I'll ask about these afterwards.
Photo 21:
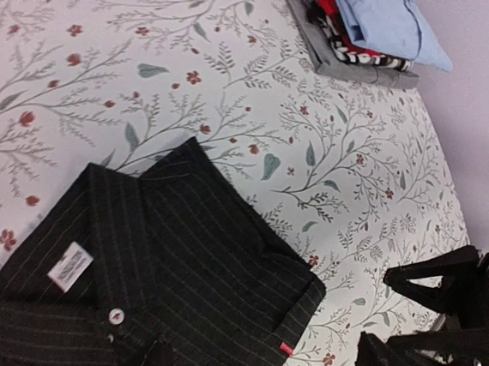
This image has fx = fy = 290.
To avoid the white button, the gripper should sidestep right.
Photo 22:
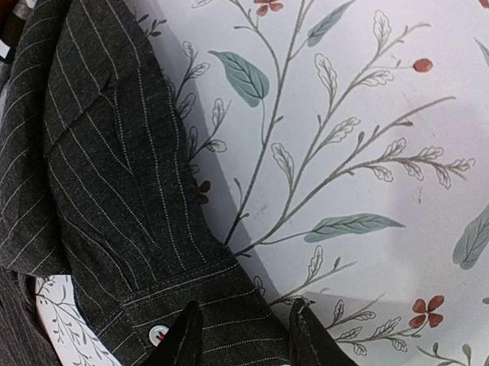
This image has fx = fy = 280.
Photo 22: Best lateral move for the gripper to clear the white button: right.
